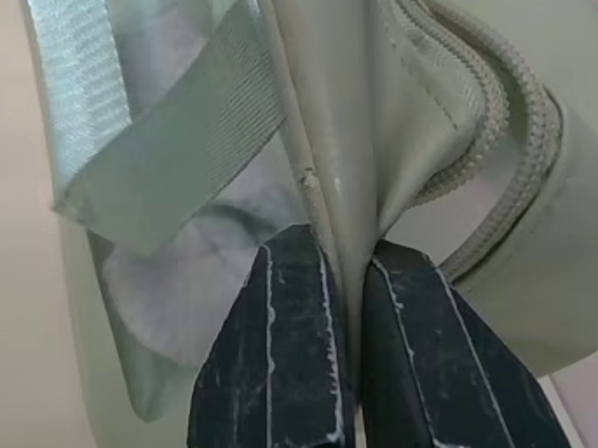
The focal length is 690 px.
From the surface at [344, 39], how far is the surface at [305, 196]?

2.3 cm

How far is the surface at [49, 415] from me, looking through this camera?
1) 53.3 cm 2) 21.0 cm 3) 33.5 cm

2) 21.0 cm

What's the camera's distance to the surface at [417, 415]?
1) 12.8 cm 2) 6.3 cm

2) 6.3 cm

Guess how far the surface at [305, 196] is from the lens.
1) 42.6 cm 2) 19.4 cm 3) 8.9 cm 4) 4.0 cm

3) 8.9 cm

Distance, the surface at [325, 199] to the surface at [417, 415]?
1) 5.2 cm 2) 3.2 cm

2) 3.2 cm

The surface at [417, 93] is how far from the camera?
1) 9.8 cm 2) 21.1 cm

1) 9.8 cm

Estimate the distance between the camera and the surface at [325, 199].
1) 4.4 cm 2) 8.6 cm 3) 6.1 cm 4) 3.1 cm

2) 8.6 cm

How far does the surface at [344, 39] lie from the point of view of this shot?
1) 20.2 cm 2) 9.3 cm 3) 13.7 cm

2) 9.3 cm

